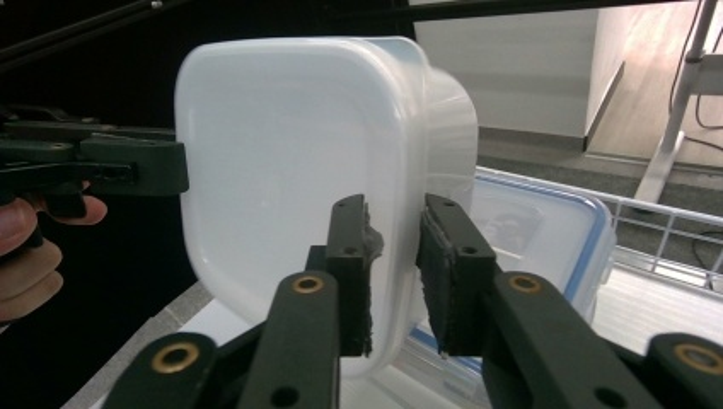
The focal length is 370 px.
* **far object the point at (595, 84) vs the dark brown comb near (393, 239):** Not visible
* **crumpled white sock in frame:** No
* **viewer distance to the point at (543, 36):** 1403 mm
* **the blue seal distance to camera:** 191 mm
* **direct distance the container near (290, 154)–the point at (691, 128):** 1992 mm
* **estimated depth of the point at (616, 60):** 1774 mm
